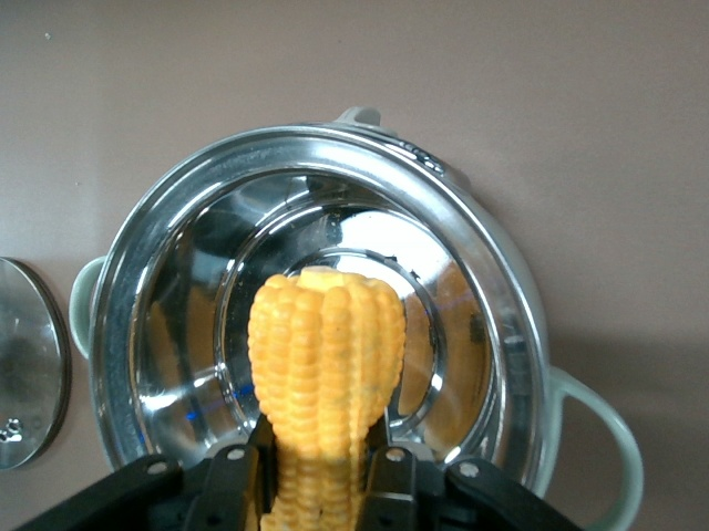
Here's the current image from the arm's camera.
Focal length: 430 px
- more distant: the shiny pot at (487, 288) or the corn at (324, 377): the shiny pot
